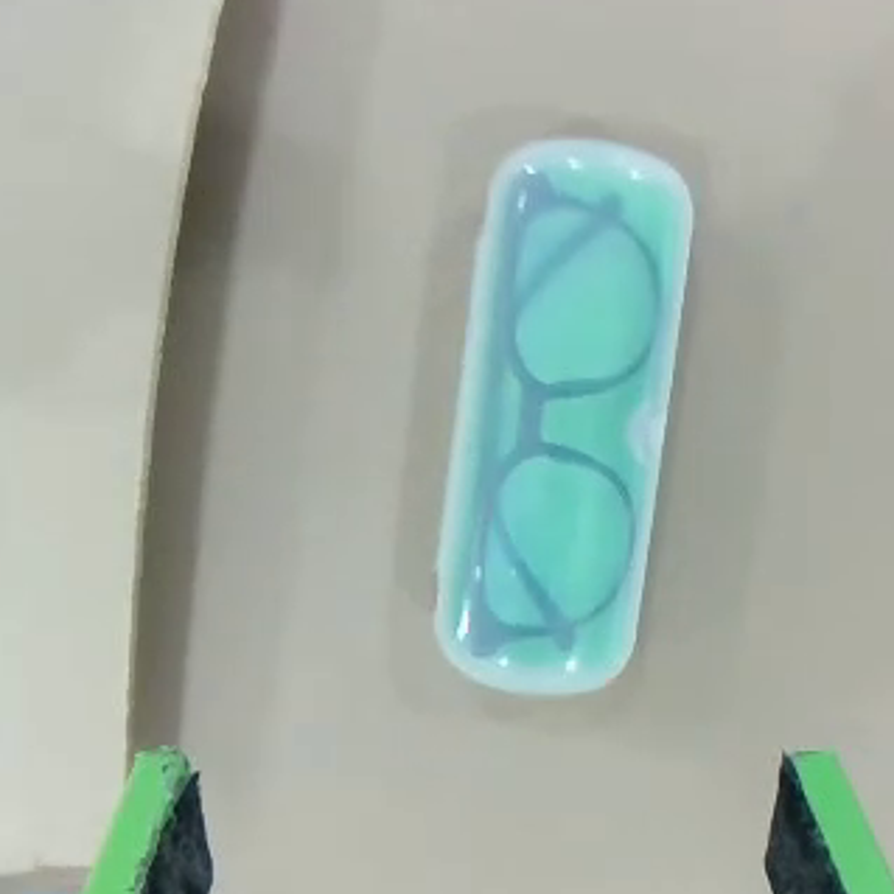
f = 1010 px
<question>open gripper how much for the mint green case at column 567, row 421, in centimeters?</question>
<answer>6.2 cm</answer>
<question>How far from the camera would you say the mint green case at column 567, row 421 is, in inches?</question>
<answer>Approximately 11.4 in.</answer>
